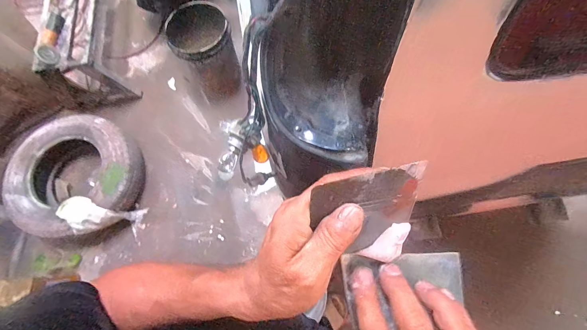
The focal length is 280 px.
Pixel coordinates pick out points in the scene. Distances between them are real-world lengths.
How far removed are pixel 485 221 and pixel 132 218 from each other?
1552 mm

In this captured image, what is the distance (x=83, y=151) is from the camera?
156.6 centimetres

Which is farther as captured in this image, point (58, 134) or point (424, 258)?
point (58, 134)

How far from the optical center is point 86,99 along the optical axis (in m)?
1.775

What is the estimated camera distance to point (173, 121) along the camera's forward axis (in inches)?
68.95

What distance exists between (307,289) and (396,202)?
0.315 ft

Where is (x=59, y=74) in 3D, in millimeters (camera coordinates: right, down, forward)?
(-1331, -514, 1599)

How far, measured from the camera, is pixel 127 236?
141.5 centimetres

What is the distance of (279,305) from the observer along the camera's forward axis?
0.204m

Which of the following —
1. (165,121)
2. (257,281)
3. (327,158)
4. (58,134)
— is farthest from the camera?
(165,121)

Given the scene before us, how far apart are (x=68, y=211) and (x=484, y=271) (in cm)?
171.8

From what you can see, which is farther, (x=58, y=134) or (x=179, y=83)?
(x=179, y=83)

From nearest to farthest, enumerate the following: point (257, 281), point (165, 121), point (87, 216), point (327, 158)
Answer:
1. point (257, 281)
2. point (327, 158)
3. point (87, 216)
4. point (165, 121)

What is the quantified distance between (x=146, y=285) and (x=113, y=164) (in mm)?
1305

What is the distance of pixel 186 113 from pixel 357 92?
5.450ft

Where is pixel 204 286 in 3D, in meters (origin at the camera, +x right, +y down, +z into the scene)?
(-0.081, 0.110, 0.254)

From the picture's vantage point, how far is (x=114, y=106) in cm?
165.3

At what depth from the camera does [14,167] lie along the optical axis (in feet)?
4.512

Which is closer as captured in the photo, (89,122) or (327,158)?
(327,158)

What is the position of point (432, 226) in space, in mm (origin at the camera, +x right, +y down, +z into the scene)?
(410, 182, 832)

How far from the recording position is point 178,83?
1.766m

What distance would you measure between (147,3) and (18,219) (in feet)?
4.604

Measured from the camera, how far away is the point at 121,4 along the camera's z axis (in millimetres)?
2120
